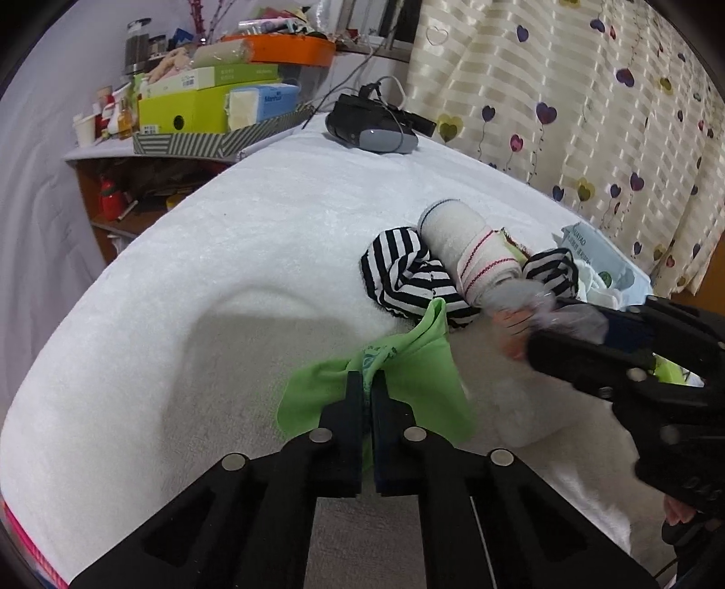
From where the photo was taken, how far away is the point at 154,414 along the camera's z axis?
0.314 feet

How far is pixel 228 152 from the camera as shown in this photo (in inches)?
12.07

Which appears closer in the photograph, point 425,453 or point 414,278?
point 425,453

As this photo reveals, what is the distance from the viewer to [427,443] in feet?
0.24

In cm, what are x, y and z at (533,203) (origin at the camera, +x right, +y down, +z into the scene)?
(30.7, -18.7, 40.9)

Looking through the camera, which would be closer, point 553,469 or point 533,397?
point 553,469

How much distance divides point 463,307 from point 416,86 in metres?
0.57

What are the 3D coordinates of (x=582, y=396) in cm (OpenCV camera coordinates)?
(16.5, 6.6, 15.3)

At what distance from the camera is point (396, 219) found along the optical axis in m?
0.24

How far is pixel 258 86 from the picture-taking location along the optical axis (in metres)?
0.32

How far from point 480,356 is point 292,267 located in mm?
131

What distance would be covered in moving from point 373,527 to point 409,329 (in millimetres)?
109

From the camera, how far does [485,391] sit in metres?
0.14

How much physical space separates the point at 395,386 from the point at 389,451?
52 millimetres

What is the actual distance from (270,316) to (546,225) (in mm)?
417

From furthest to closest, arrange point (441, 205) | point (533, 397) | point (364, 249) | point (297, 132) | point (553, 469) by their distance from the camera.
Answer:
point (297, 132) > point (364, 249) > point (441, 205) > point (533, 397) > point (553, 469)

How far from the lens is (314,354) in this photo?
0.14 m

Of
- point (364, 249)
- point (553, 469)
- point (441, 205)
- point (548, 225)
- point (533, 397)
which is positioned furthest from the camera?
point (548, 225)

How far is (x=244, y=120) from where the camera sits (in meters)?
0.34

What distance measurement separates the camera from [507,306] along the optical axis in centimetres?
11.9

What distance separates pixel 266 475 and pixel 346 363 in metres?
0.07

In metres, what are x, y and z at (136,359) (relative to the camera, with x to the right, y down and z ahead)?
(-0.117, 0.027, 0.109)

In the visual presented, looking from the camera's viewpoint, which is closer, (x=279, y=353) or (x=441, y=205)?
(x=279, y=353)
